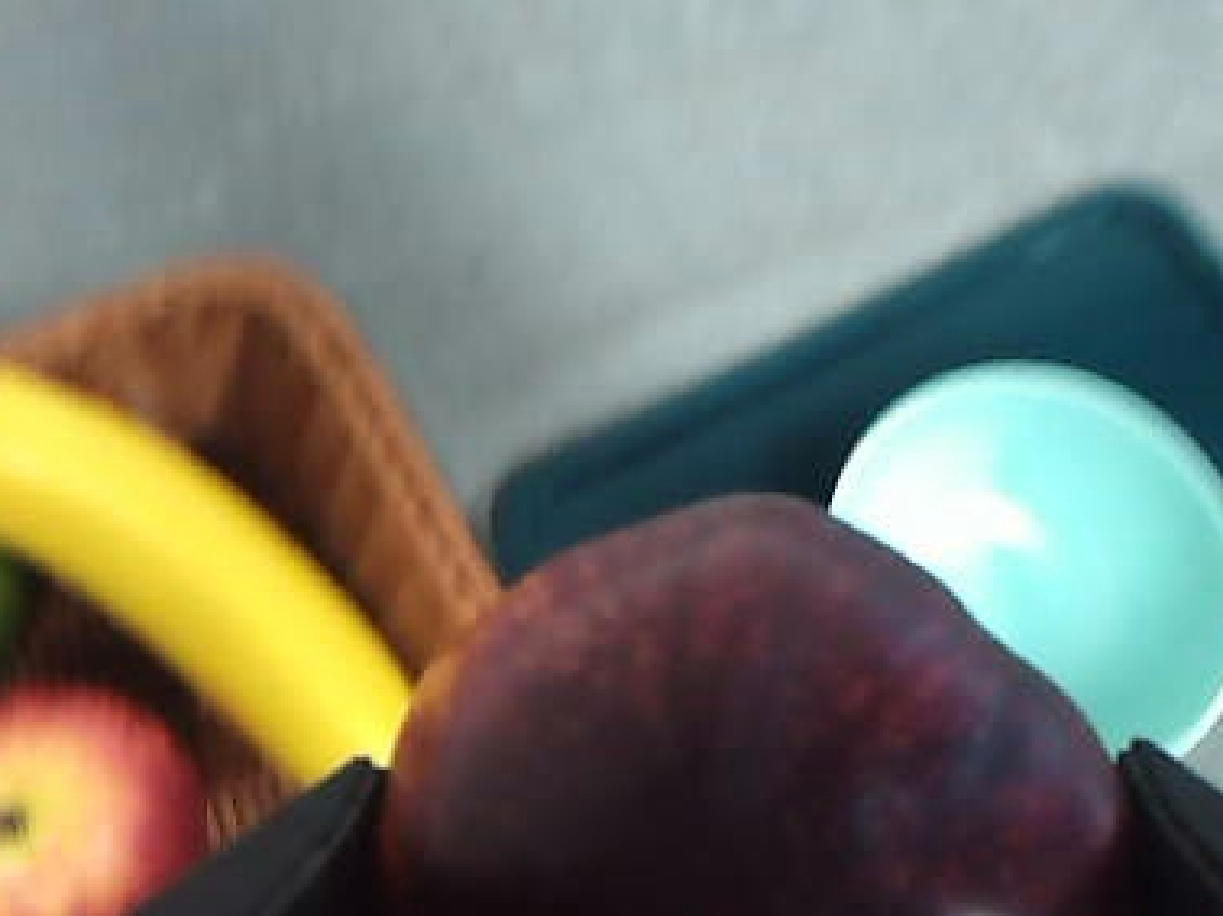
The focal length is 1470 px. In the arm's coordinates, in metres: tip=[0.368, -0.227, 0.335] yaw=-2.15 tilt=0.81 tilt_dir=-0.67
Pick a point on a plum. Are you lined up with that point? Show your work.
Plum: pixel (761, 859)
Going straight down, the gripper lands at: (770, 792)
Offset right in the picture ≈ -0.003 m
Offset up in the picture ≈ -0.010 m
Picture right, in the arm's axes = (cos(yaw), sin(yaw)) = (cos(-2.15), sin(-2.15)) = (-0.547, -0.837)
Picture up, in the arm's axes = (-sin(yaw), cos(yaw)) = (0.837, -0.547)
Move = offset right × picture right + offset up × picture up = -0.003 × (-0.547, -0.837) + (-0.010) × (0.837, -0.547) = (-0.007, 0.008) m
Target = tip + move = (0.368, -0.227) + (-0.007, 0.008) = (0.361, -0.219) m
Distance to move = √((-0.007)² + 0.008²) = 0.011 m
Lined up (within 0.02 m)? 0.011 < 0.02, so yes
